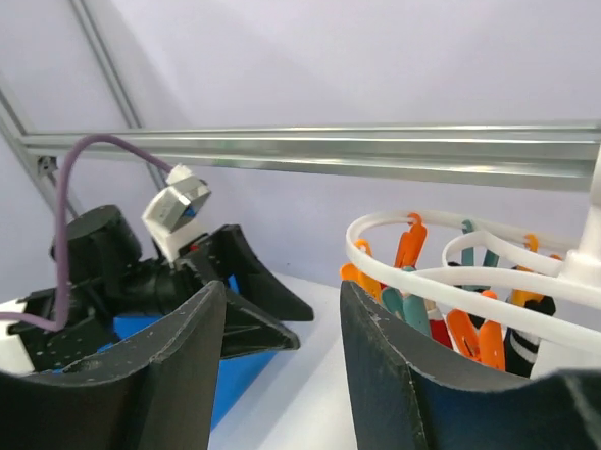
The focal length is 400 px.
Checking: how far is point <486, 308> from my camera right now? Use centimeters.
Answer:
20.8 centimeters.
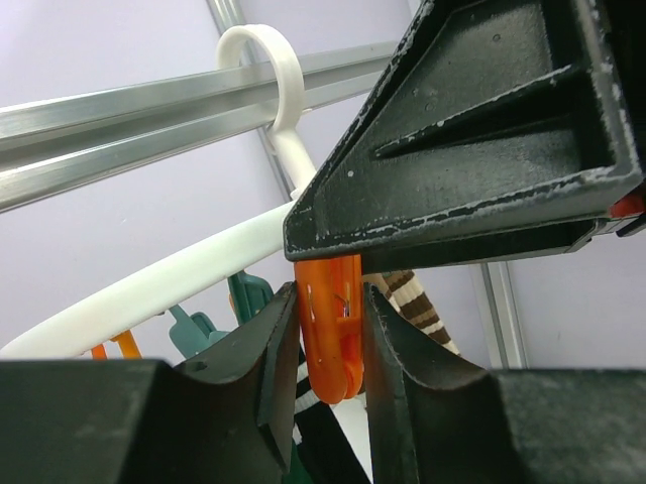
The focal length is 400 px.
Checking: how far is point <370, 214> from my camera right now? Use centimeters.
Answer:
9.8 centimeters.
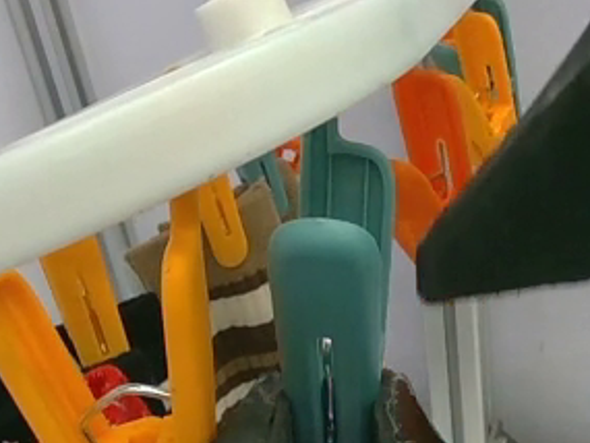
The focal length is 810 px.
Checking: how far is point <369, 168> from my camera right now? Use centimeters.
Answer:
12.0 centimeters.
